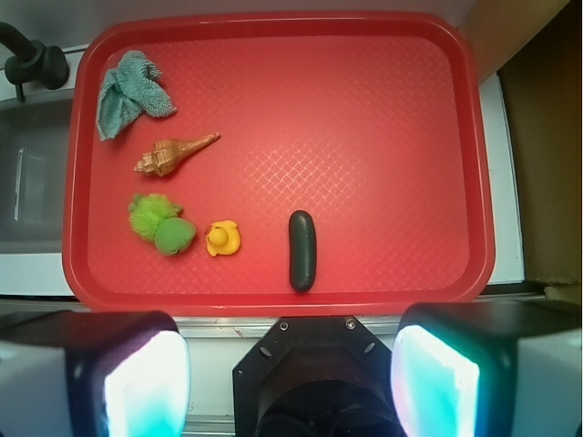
The green animal at (x=162, y=226) closer than the spot at pixel (x=142, y=25)? Yes.
How far into the scene is the spot at pixel (x=114, y=159), counting from the camera? No need to be exact. Use a full sentence. Looking through the camera, the spot at pixel (x=114, y=159) is about 12 in away.
Tell me the distance from the viewpoint to the spot at pixel (x=248, y=73). No need to be exact. Use a full sentence. Measured from the camera, the spot at pixel (x=248, y=73) is 12 in away.
Please give distance of the green animal at (x=162, y=226) from the spot at pixel (x=410, y=251). No need to be exact. Reply in plain English. Straight-line distance, the green animal at (x=162, y=226) to the spot at pixel (x=410, y=251): 9 in.
How far does the camera sit from the spot at pixel (x=286, y=177)? No need to be exact. Use a full sentence. Along the camera's viewing axis, the spot at pixel (x=286, y=177) is 12 in out.
Distance from the spot at pixel (x=50, y=86) to the spot at pixel (x=276, y=50)? No need to be exact. Use a full sentence. The estimated distance from the spot at pixel (x=50, y=86) to the spot at pixel (x=276, y=50) is 10 in.
From where this photo was taken, how far away is the spot at pixel (x=50, y=86)? No need to be exact. Use a full sentence. The range from the camera to the spot at pixel (x=50, y=86) is 12 in.
Estimate depth: the spot at pixel (x=410, y=251). No need to be exact. Use a full sentence. From where the picture was taken, the spot at pixel (x=410, y=251) is about 11 in away.
